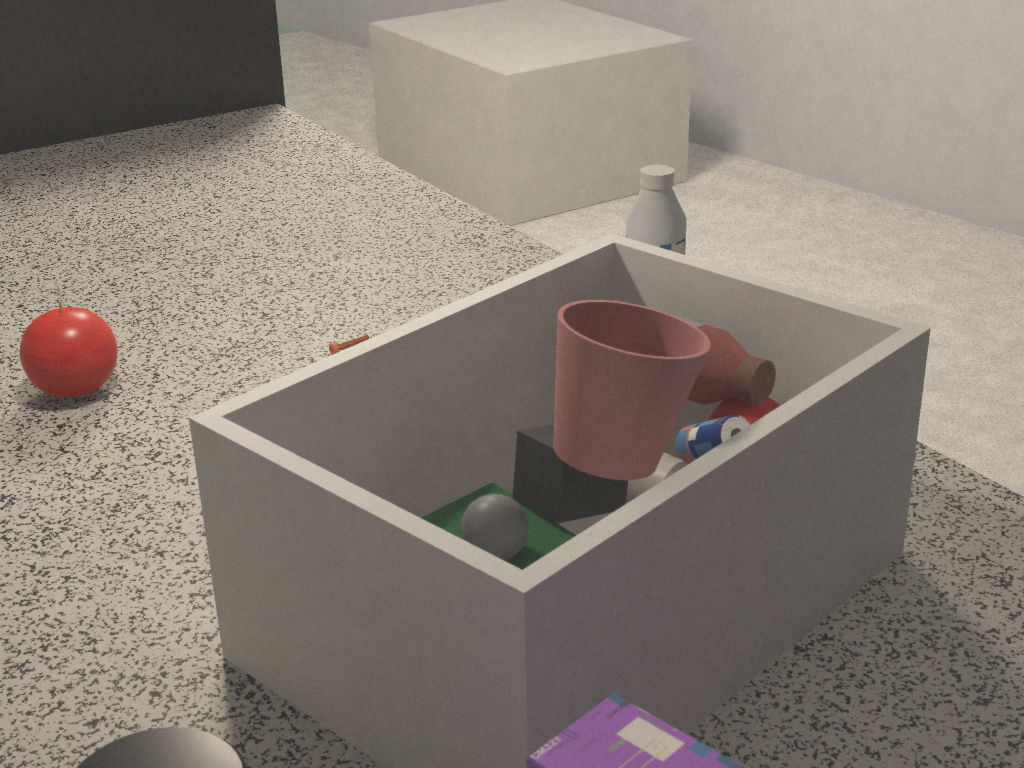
Question: Find the depth of the ball at (495, 525). Report lengths in mm.
Answer: About 816 millimetres

Question: How far is point (231, 235) from me, looking through this camera? Report lengths in mm.
Answer: About 1545 millimetres

Question: Depth ordering question: point (7, 498) in front of the cup at (621, 388) relative to the camera?
Answer: No

